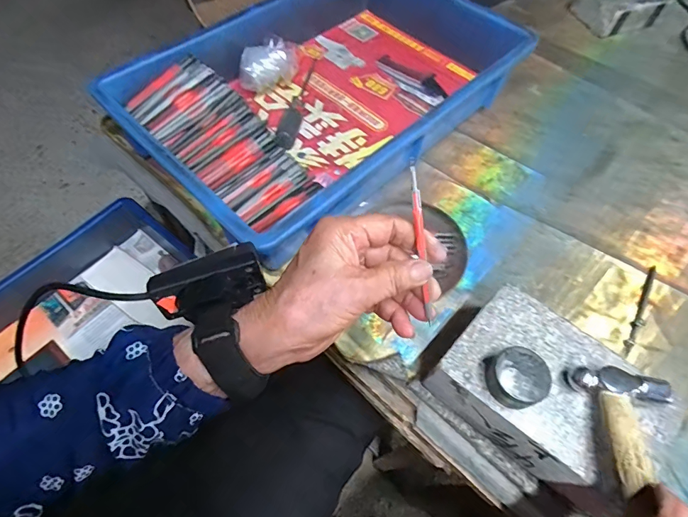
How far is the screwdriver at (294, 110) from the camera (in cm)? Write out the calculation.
Edge pixels: (315, 58), (283, 149)
Actual size across the view ≈ 11.9 cm
Size in the image = √((315 − 283)² + (149 − 58)²) = 96 px
Focal length ≈ 400 px
Distance = focal length × actual size / size in the image = 400 × 11.9 / 96 = 49.6 cm
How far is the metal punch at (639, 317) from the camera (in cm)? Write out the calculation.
Edge pixels: (656, 267), (624, 358)
Actual size across the view ≈ 9.0 cm
Size in the image = √((656 − 624)² + (358 − 267)²) = 96 px
Distance = focal length × actual size / size in the image = 400 × 9.0 / 96 = 37.5 cm
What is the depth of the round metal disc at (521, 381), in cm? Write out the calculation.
Edge pixels: (484, 378), (551, 378)
Actual size across the view ≈ 4.7 cm
Size in the image = 551 − 484 = 67 px
Distance = focal length × actual size / size in the image = 400 × 4.7 / 67 = 28.1 cm
